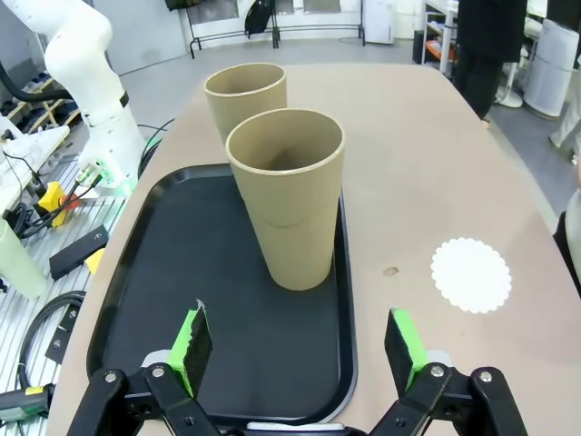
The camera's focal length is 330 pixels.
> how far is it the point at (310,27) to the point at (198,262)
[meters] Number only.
3.92
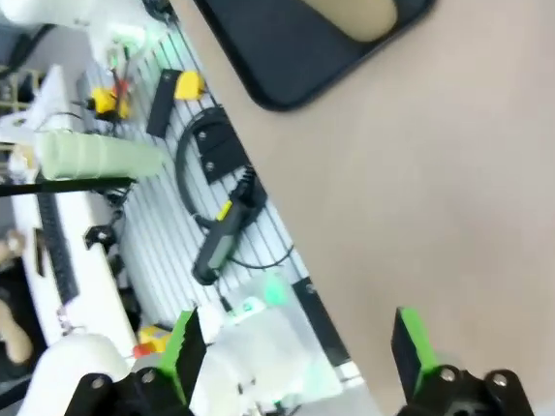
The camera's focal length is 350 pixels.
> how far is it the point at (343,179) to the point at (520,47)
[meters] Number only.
0.24
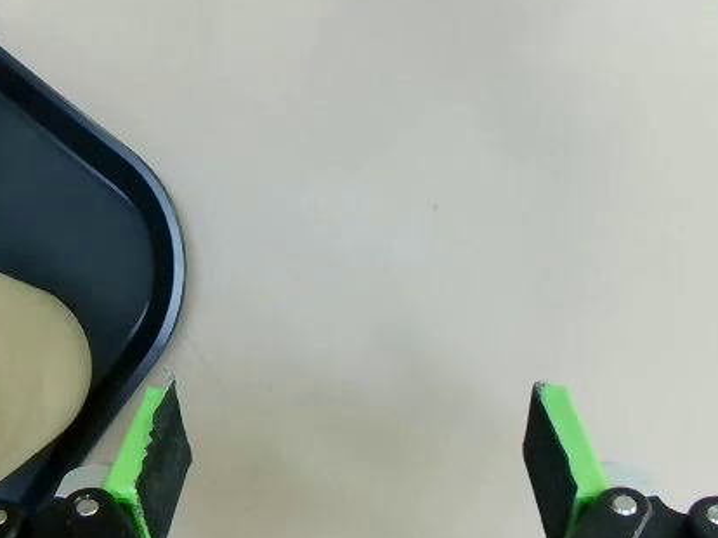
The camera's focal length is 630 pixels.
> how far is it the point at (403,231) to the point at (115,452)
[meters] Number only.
0.15
